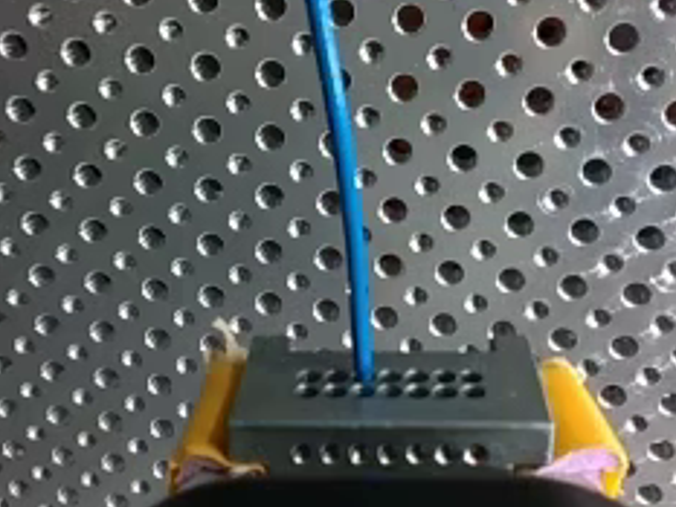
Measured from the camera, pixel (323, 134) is 0.271 metres away.
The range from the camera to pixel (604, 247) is 0.272 metres.
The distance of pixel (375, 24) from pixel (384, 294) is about 0.089 metres.
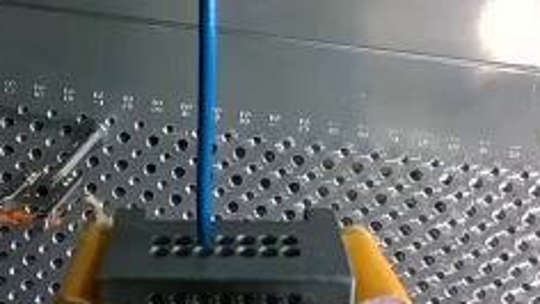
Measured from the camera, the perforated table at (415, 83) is 0.459 metres away.
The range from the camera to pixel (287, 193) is 0.477 metres.
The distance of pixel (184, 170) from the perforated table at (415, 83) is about 0.165 metres.
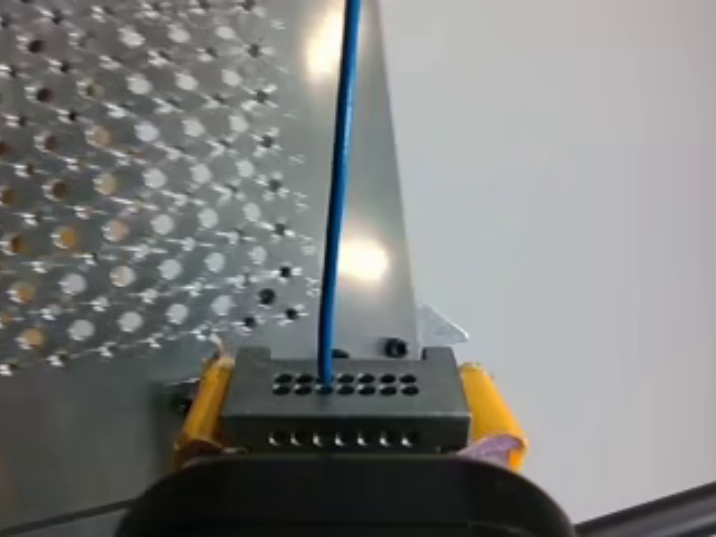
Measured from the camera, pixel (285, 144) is 0.308 metres away.
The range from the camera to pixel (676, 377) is 0.420 metres.
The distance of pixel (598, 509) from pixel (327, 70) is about 0.302 metres.
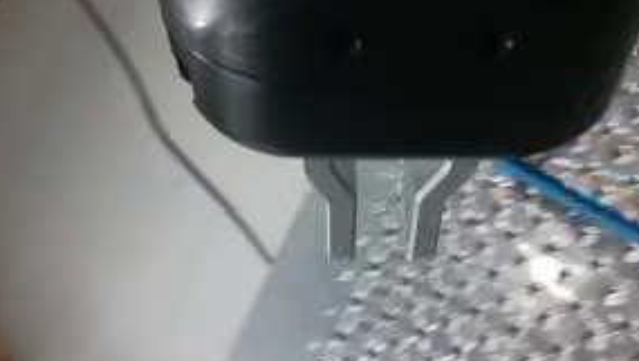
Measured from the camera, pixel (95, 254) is 1.547 metres away.
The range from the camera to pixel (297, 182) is 1.308 metres.
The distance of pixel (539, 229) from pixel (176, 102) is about 1.370 metres.
